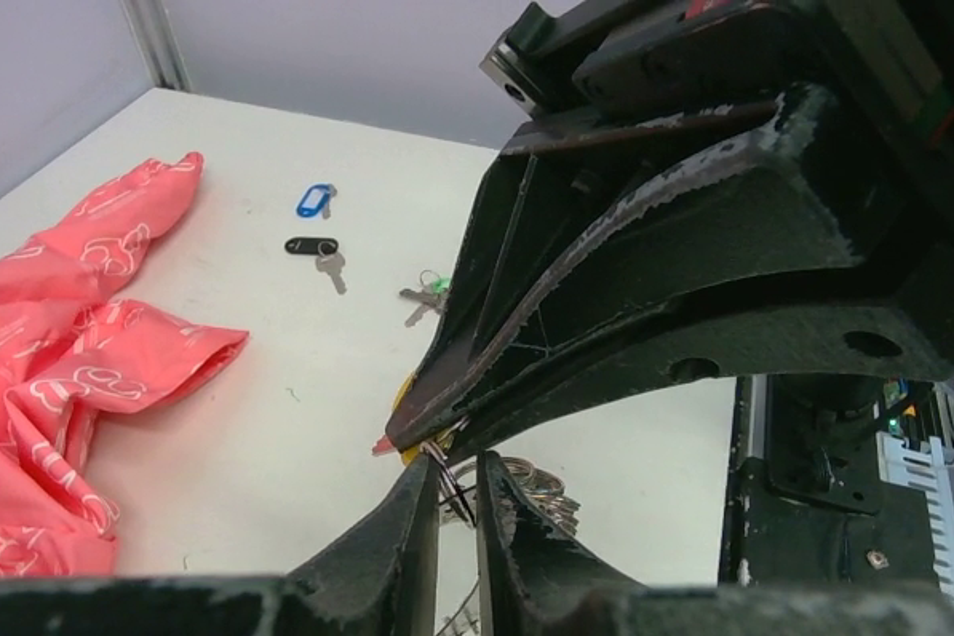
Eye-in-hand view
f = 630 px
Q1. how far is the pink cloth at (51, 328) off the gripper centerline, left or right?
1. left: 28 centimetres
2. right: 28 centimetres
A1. 1.

